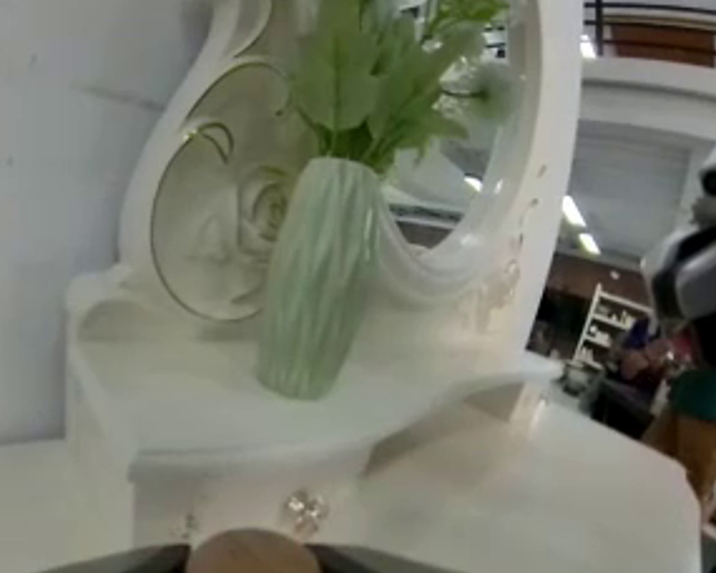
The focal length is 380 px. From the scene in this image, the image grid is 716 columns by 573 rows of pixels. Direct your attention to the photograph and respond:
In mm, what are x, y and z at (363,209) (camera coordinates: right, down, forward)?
(4, -48, 245)

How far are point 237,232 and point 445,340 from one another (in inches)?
16.86

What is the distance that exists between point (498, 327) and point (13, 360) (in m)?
0.790

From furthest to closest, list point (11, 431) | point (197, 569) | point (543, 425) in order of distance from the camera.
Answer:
1. point (543, 425)
2. point (11, 431)
3. point (197, 569)

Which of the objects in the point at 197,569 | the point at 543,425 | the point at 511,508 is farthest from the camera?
the point at 543,425

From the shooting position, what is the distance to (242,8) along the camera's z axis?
240 millimetres

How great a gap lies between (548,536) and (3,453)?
0.525 meters

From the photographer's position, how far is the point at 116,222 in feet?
0.754

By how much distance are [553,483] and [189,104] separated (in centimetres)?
59.2

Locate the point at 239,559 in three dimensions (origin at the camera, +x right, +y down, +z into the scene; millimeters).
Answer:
(-26, 69, 77)

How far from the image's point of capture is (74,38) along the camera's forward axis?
184 millimetres

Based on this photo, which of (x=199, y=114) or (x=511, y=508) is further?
(x=511, y=508)

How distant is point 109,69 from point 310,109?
137 millimetres

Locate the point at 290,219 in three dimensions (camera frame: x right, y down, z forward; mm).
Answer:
(-43, -44, 248)

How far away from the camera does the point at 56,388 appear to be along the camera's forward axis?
0.211 metres

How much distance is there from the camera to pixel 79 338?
21.8 centimetres

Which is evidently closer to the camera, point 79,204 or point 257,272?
point 79,204

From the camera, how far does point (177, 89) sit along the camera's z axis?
0.245 metres

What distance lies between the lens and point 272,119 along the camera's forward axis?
25.6 cm

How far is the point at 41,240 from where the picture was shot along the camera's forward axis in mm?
191

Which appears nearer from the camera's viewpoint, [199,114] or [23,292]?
[23,292]

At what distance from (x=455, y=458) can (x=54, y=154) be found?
0.510 meters

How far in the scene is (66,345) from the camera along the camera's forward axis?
213 mm
